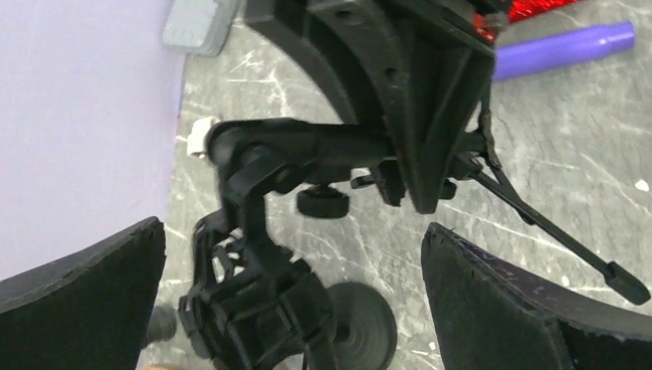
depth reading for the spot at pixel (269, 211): 60 centimeters
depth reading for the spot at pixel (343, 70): 18 centimeters
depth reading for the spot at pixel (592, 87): 42 centimeters
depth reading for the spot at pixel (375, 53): 16 centimeters
